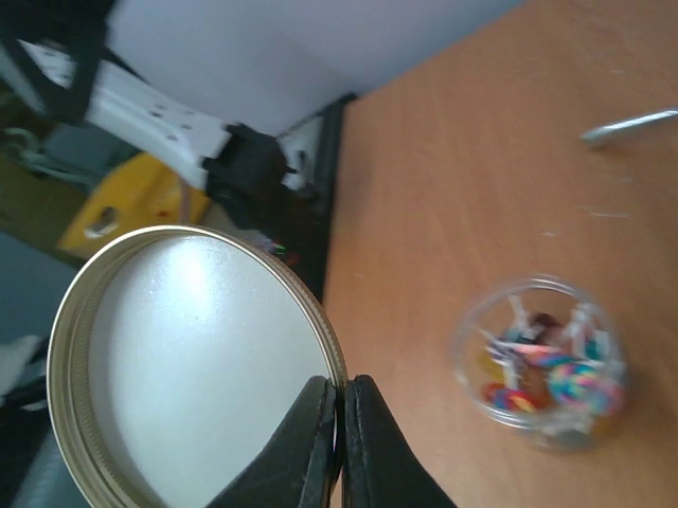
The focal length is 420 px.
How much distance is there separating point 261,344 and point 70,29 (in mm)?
168

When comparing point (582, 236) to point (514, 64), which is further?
point (514, 64)

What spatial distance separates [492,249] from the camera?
1.107 ft

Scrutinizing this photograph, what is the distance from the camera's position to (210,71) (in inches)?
27.02

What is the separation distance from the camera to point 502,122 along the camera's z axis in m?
0.416

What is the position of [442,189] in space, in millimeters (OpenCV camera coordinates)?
(102, -63, 413)

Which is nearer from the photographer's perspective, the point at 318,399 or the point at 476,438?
the point at 318,399

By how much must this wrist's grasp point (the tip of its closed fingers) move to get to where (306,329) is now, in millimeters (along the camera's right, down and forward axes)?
(-9, -16, 4)

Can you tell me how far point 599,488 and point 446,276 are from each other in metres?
0.176

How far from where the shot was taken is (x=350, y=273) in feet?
1.399

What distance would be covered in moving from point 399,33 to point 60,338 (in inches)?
24.73

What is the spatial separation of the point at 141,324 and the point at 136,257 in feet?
0.062

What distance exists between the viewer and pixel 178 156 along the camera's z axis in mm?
400

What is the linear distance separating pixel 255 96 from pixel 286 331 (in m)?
0.691

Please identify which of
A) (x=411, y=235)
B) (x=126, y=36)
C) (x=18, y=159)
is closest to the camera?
(x=411, y=235)

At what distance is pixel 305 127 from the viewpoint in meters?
0.709

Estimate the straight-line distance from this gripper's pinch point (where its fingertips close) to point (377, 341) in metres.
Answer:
0.266

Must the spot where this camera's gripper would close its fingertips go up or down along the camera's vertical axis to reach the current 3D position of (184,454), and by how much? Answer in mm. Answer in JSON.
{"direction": "down", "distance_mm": 20}

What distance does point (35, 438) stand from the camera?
658 millimetres

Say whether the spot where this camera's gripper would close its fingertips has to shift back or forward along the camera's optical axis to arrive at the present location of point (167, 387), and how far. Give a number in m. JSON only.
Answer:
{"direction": "forward", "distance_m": 0.018}

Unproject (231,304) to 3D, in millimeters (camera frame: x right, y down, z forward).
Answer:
(-28, 13, 106)

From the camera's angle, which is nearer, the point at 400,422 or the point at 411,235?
the point at 400,422

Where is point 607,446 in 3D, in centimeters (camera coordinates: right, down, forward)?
(14.4, 10.4, 22.0)

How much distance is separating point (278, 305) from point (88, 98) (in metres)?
0.116

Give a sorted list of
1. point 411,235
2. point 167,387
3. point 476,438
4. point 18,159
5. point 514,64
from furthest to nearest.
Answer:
point 18,159
point 514,64
point 411,235
point 476,438
point 167,387

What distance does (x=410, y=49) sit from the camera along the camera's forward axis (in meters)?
0.626

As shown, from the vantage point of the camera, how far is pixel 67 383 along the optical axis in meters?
0.118
